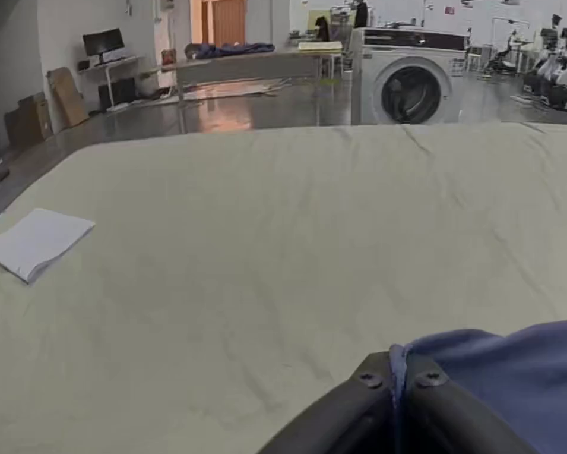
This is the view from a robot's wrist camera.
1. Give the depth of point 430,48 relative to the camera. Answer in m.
Point 430,48 lies at roughly 1.51 meters from the camera.
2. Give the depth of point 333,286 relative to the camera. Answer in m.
Point 333,286 lies at roughly 0.35 meters from the camera.
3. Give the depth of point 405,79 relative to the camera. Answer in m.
Point 405,79 lies at roughly 1.65 meters from the camera.
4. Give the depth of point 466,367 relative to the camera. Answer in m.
Point 466,367 lies at roughly 0.17 meters from the camera.
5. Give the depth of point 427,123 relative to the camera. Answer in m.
Point 427,123 lies at roughly 1.75 meters from the camera.
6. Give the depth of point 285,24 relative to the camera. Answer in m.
Point 285,24 lies at roughly 5.67 meters from the camera.
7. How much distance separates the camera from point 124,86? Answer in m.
The depth at point 124,86 is 5.09 meters.
